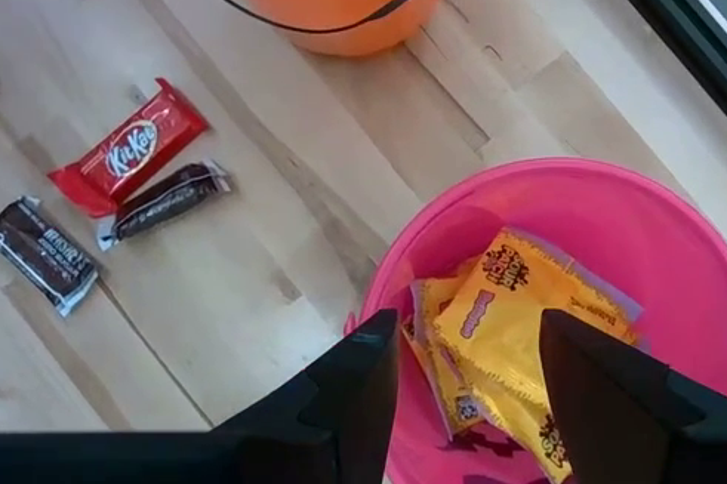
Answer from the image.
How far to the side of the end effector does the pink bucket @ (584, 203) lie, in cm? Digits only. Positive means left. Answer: -5.0
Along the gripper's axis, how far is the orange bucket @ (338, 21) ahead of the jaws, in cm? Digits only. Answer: 13.1
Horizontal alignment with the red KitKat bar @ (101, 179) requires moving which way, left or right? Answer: left
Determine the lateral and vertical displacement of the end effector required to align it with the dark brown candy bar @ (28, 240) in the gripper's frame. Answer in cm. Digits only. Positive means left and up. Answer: (24.0, -3.2)
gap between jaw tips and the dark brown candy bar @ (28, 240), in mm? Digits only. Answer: 288
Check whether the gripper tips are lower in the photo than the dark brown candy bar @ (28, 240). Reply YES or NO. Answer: YES
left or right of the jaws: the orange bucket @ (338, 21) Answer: left
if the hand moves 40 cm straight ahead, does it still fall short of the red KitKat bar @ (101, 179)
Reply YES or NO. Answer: NO
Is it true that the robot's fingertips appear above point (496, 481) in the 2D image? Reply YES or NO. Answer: YES
